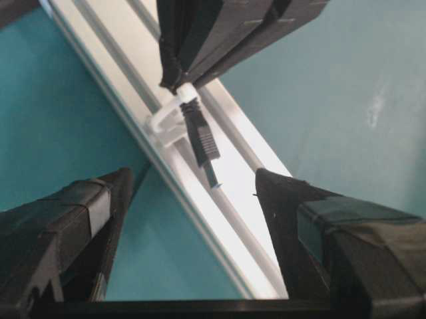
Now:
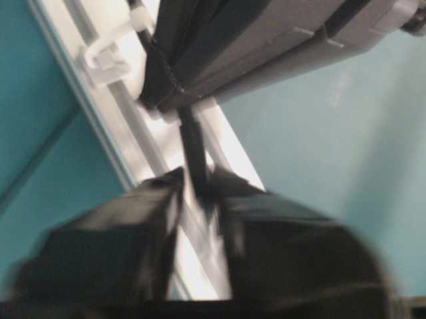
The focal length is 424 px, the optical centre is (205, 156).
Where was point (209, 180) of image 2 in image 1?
moved
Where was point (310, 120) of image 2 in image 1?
[352, 143]
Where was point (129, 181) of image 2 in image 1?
[201, 219]
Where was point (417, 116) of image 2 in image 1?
out of view
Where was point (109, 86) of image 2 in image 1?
[174, 143]
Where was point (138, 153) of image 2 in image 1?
[205, 195]
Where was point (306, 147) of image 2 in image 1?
[352, 168]
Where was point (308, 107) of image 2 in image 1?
[349, 132]
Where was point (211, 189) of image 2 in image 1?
moved
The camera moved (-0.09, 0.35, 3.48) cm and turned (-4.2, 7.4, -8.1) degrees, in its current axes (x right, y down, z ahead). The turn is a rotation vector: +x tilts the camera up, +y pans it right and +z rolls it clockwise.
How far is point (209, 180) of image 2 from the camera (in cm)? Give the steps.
Match in image 1: it moved, so can't triangulate
Depth by eye ≈ 14.6 cm
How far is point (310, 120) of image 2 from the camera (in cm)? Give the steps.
Match in image 1: (352, 143)
Lens distortion: small
Corrected for the turn = (352, 143) rotated by (4.2, -7.4, 8.1) degrees = (296, 129)
Parallax in x = 296 − 310 = -14 px
Pixels from centre = 296 − 205 = 91 px
Depth = (focal length × move right − pixels from centre × move ahead) / parallax = (424 × (-0.09) − 91 × 3.48) / (-14) = (-38.16 − 316.68) / (-14) = -354.84 / (-14) = 25.3 cm
